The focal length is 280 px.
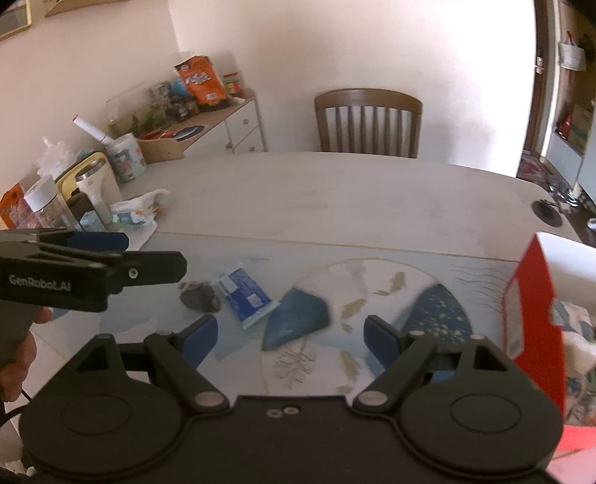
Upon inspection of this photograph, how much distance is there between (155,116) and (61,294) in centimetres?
103.1

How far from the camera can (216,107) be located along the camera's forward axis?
100.6cm

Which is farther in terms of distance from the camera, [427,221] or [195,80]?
[195,80]

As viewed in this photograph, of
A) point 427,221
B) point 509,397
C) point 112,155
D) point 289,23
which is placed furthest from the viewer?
point 289,23

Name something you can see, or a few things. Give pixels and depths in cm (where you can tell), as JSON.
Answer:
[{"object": "red box", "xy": [532, 298]}, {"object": "patterned mat", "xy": [372, 282], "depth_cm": 34.0}]

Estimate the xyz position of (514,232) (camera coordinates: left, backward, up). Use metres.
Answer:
(-0.377, -0.359, 0.038)

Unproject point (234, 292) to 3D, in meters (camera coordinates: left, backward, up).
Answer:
(0.072, -0.342, -0.046)

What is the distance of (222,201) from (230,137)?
0.59 m

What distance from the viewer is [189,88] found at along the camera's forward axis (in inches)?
38.02

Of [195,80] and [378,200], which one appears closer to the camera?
[378,200]

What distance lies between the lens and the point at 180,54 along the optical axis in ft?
3.33

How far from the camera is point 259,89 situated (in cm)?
110.7

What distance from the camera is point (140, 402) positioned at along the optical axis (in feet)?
0.16

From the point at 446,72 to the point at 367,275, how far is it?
1054mm

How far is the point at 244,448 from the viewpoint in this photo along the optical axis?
4.2 cm

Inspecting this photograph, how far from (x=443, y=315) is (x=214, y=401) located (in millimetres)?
309

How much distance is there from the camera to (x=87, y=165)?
0.52m

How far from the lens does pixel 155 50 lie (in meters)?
0.85
